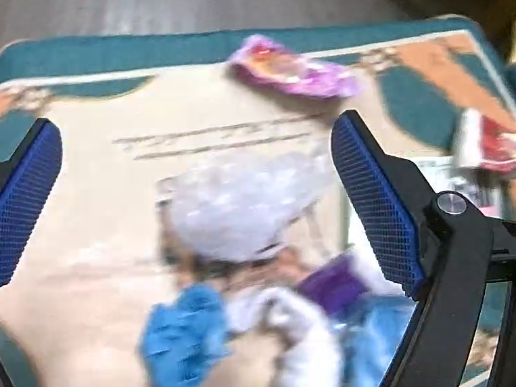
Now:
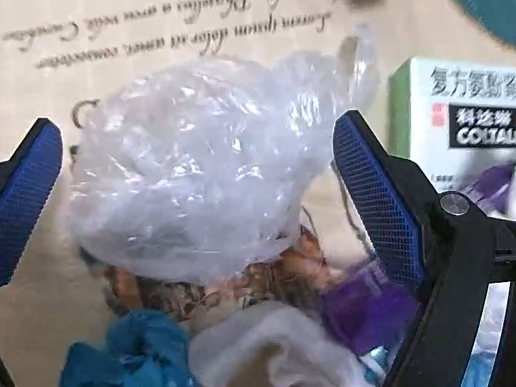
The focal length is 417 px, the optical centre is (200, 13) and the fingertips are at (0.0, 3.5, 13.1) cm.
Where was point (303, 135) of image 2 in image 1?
[288, 194]
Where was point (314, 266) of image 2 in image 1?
[295, 270]
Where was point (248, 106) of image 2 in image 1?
[260, 174]
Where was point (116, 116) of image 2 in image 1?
[186, 183]
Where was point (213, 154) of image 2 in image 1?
[242, 196]
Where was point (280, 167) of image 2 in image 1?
[280, 204]
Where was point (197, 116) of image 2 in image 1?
[232, 179]
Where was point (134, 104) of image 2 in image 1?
[197, 177]
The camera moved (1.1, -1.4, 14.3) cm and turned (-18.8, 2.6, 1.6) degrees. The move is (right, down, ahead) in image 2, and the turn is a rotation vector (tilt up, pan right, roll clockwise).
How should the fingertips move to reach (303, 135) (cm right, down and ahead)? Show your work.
In image 1: (288, 194)
Lens distortion: too large to triangulate
Estimated depth ≈ 14.6 cm
Right of the camera ≈ 3.8 cm
Down from the camera ≈ 4.5 cm
Offset = (right, down, depth) − fingertips = (3.8, 4.5, 14.6) − (0.0, 3.5, 13.1) = (3.8, 1.0, 1.5) cm
Between the fingers? maybe
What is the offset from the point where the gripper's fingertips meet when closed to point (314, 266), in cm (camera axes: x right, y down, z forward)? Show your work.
In image 1: (295, 270)
Lens distortion: too large to triangulate
Estimated depth ≈ 13.9 cm
Right of the camera ≈ 4.5 cm
Down from the camera ≈ 10.1 cm
Offset = (right, down, depth) − fingertips = (4.5, 10.1, 13.9) − (0.0, 3.5, 13.1) = (4.5, 6.6, 0.8) cm
Between the fingers? no
